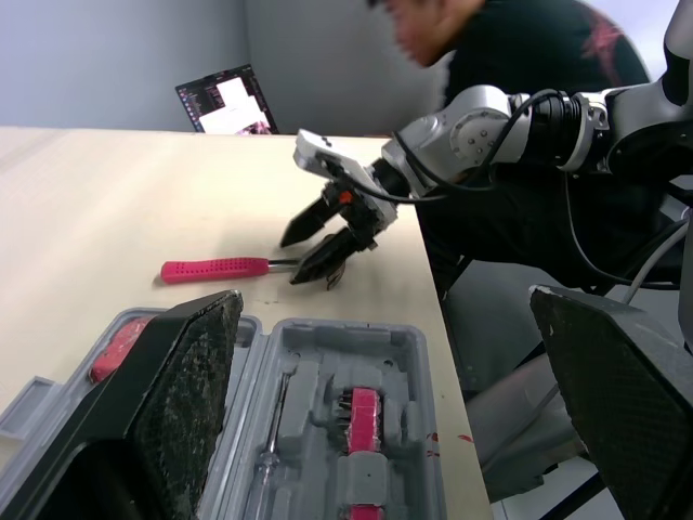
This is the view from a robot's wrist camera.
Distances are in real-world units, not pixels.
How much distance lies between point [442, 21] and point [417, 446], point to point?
approximately 71.1cm
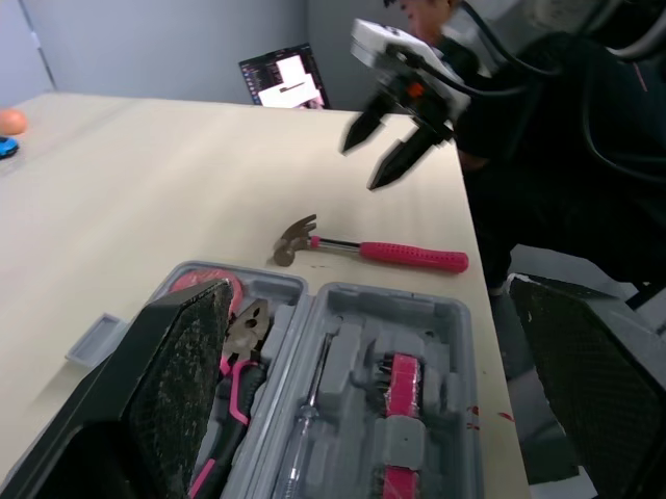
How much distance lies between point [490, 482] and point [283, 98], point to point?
approximately 92.4cm
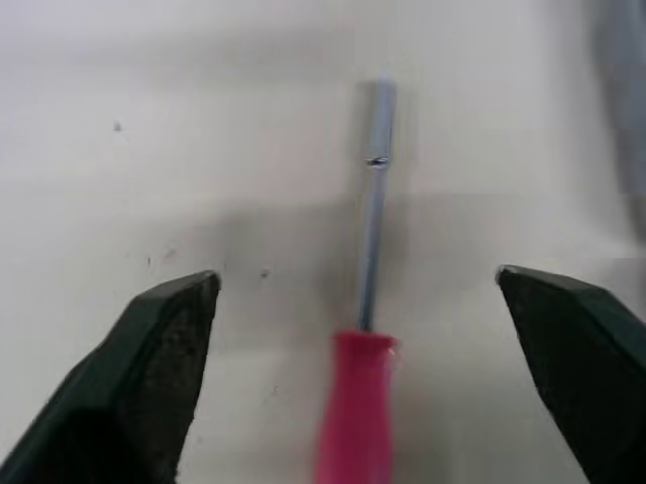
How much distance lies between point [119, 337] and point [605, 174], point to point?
approximately 14.8cm
